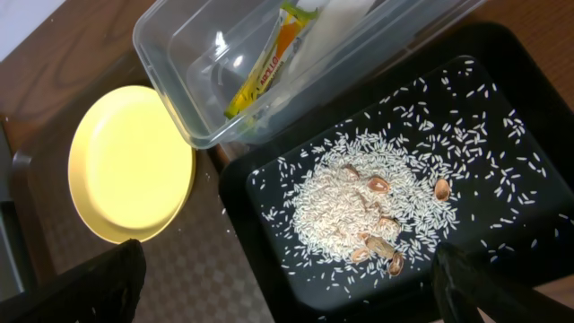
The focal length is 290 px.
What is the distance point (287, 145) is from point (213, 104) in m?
0.098

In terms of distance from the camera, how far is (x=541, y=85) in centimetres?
22.2

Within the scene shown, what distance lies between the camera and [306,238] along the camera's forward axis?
28.5cm

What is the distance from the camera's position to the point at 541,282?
21.9 centimetres

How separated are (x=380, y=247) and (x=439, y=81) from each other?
15.7 cm

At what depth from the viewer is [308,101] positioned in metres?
0.259

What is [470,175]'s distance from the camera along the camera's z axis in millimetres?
243

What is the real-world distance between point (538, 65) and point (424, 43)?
8.9cm

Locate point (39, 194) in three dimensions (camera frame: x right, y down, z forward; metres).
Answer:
(-0.345, 0.048, 0.405)

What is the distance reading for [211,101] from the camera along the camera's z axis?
32.4cm

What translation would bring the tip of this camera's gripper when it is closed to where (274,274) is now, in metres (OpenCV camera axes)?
(-0.009, 0.079, 0.193)

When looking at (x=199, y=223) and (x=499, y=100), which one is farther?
(x=199, y=223)

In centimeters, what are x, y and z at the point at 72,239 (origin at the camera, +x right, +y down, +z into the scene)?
(-28.0, 10.4, 38.0)

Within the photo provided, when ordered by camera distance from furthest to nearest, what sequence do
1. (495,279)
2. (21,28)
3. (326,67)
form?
(21,28) → (326,67) → (495,279)

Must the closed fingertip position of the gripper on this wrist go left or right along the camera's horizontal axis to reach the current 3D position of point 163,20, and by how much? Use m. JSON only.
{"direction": "left", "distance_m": 0.102}

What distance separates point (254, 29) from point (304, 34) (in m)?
0.069

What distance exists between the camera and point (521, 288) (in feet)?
0.212

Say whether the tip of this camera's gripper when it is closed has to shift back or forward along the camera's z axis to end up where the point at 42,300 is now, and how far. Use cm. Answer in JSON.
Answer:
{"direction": "back", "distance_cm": 3.4}

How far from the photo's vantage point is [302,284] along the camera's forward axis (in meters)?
0.284

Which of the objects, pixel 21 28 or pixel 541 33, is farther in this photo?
pixel 21 28

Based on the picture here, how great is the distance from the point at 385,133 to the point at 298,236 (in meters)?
0.129

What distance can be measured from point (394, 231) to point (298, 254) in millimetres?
93

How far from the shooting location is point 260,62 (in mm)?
274

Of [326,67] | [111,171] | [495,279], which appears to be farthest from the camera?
[111,171]

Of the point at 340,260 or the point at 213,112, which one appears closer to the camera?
the point at 340,260

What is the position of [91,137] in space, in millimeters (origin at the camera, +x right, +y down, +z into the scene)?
(-249, -29, 371)

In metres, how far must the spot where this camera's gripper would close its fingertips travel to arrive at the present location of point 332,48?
0.159
